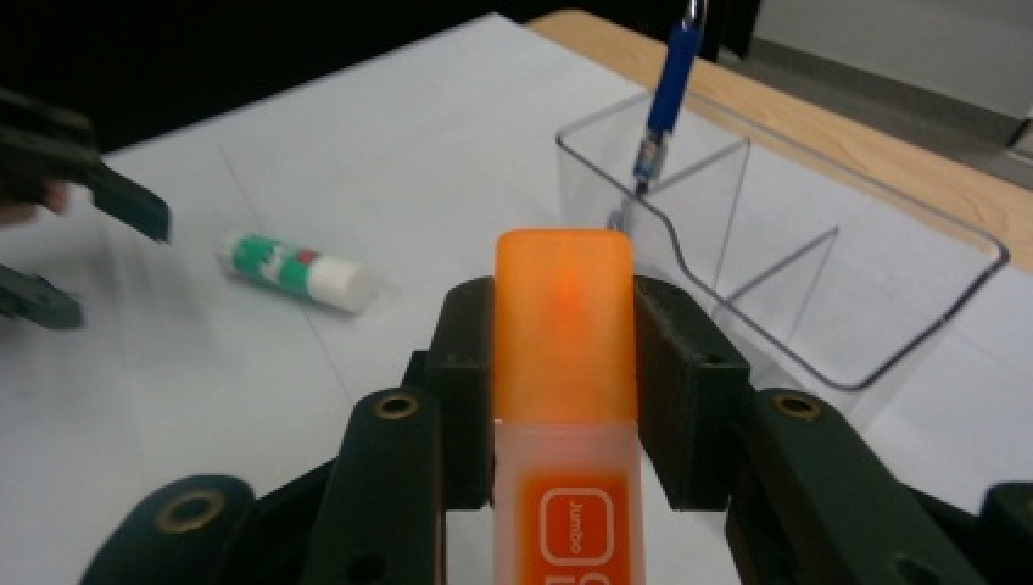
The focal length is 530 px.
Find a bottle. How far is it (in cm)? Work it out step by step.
Location: (298, 271)
Edge pixels: (289, 292), (302, 250)
Apparent size = √((302 − 289)² + (292 − 250)²) = 44 px
Actual size ≈ 2.4 cm
Distance = focal length × actual size / apparent size = 530 × 2.4 / 44 = 28.9 cm
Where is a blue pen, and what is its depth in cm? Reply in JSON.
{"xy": [685, 32], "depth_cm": 19.4}
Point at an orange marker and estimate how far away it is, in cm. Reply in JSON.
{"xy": [568, 493], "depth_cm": 7.4}
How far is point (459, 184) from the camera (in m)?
0.356
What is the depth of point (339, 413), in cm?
24.5
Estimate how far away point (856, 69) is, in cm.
147.6
